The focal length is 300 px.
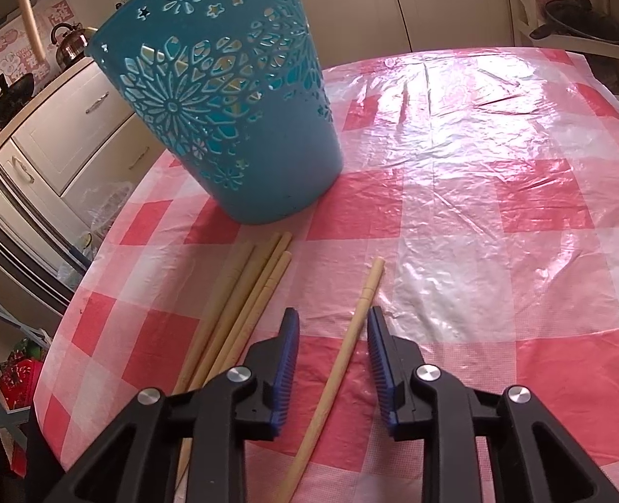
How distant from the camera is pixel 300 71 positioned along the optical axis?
0.448 feet

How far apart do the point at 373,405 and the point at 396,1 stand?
3.501 ft

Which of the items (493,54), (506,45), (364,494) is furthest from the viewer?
(506,45)

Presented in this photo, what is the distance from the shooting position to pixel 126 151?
42.77 inches

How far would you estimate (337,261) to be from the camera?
158mm

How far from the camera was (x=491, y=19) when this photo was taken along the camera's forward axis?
0.602 meters

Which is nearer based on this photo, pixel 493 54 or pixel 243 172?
pixel 243 172

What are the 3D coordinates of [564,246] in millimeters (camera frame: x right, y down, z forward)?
(121, -2, 105)

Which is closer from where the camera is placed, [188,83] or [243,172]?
[188,83]

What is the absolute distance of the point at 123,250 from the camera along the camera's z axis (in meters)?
0.259

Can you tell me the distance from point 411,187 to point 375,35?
97.3cm

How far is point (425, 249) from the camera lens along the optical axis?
14.1 cm

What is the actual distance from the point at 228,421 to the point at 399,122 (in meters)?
0.225

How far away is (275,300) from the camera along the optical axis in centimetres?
15.8

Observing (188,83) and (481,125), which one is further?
(481,125)

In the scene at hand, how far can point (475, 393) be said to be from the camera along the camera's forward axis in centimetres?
7.2

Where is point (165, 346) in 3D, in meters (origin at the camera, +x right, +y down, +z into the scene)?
(-0.091, 0.060, 0.167)

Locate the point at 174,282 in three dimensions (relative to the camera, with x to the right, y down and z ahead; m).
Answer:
(-0.098, 0.022, 0.201)

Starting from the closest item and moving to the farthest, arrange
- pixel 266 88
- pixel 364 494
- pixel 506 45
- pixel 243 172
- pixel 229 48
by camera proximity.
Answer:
pixel 364 494
pixel 229 48
pixel 266 88
pixel 243 172
pixel 506 45

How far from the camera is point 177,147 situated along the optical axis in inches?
6.00

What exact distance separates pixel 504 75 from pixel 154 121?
288 millimetres

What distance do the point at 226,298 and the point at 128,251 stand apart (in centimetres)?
15.3

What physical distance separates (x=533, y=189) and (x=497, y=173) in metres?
0.025
